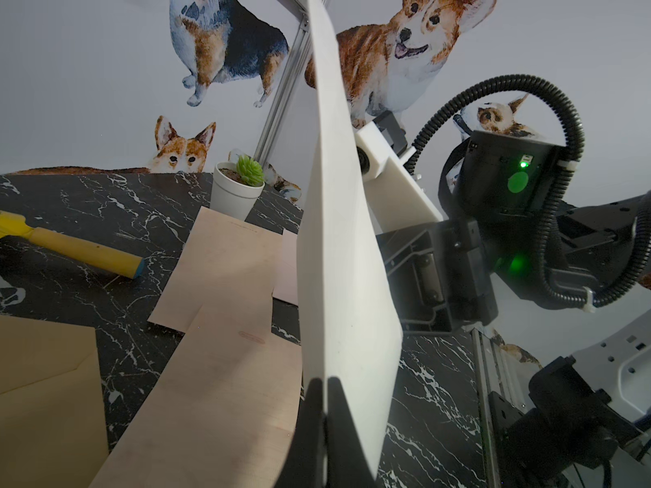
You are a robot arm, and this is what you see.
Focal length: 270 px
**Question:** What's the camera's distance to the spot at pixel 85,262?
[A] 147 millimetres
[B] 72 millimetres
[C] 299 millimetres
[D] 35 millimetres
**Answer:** C

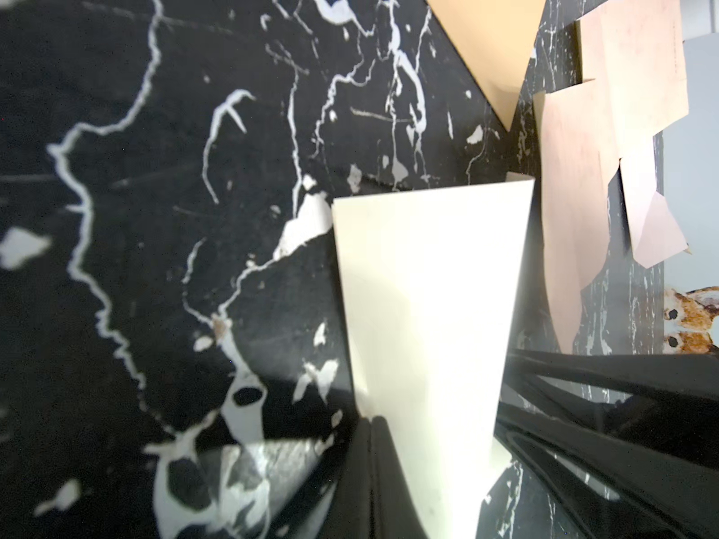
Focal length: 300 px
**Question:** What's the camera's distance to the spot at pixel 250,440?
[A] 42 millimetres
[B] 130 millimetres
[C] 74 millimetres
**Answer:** C

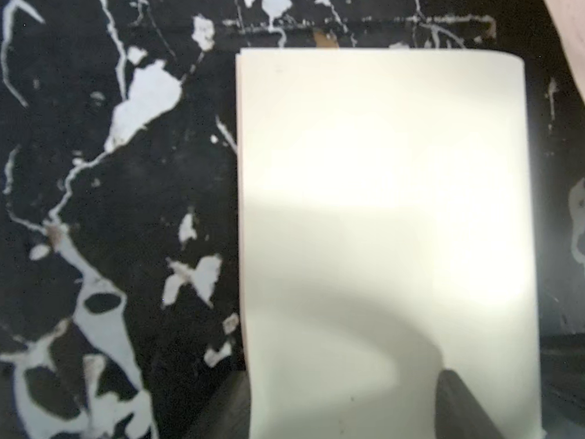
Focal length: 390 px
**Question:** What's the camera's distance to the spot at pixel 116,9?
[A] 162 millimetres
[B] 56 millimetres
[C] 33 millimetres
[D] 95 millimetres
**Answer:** D

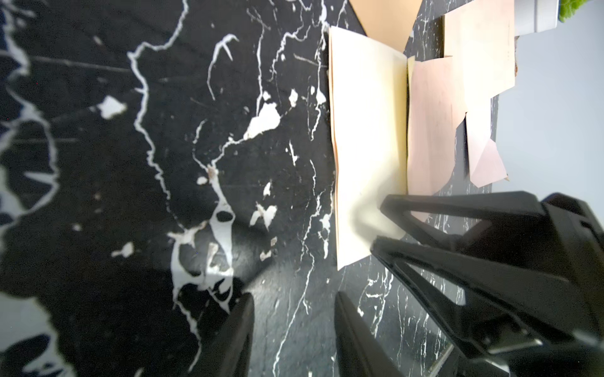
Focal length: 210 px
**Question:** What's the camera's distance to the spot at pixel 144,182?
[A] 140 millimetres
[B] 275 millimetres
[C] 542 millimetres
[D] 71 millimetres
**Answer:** D

